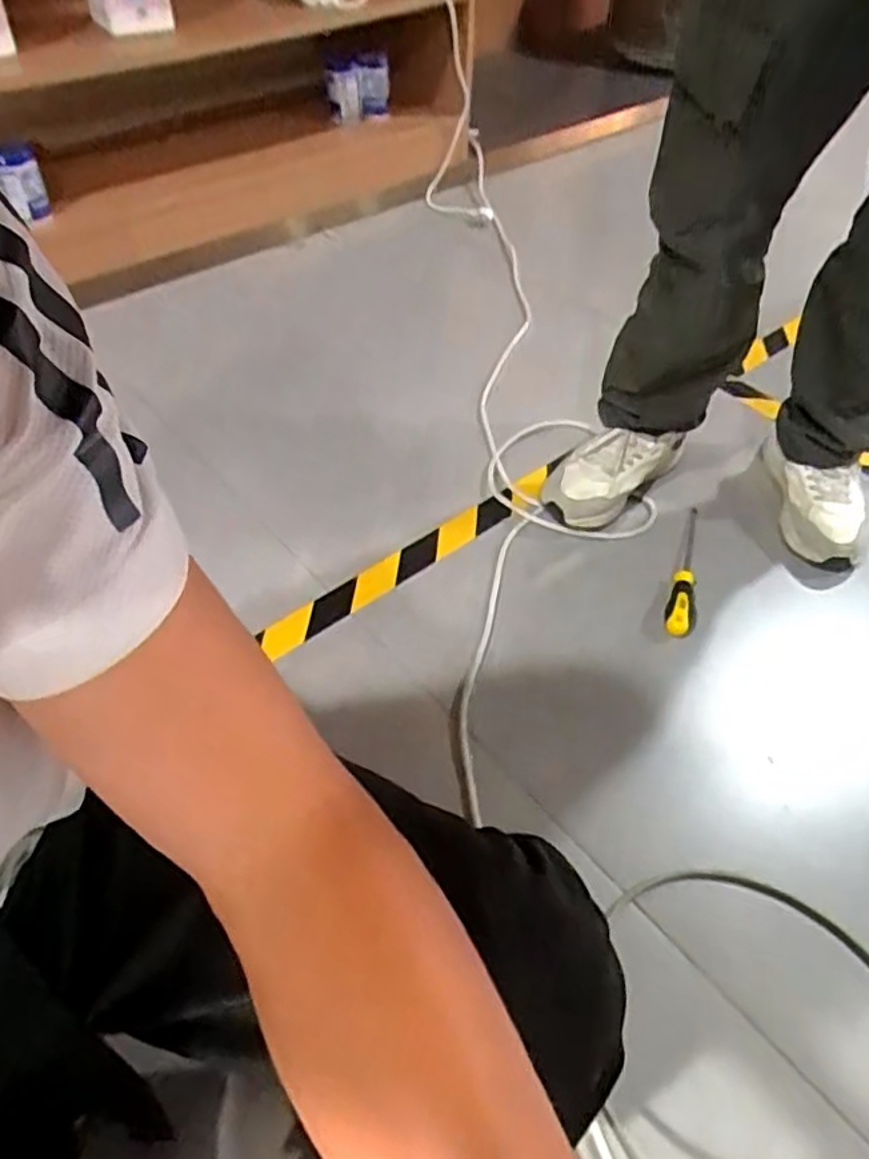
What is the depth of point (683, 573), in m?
1.02
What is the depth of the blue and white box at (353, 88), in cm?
159.3
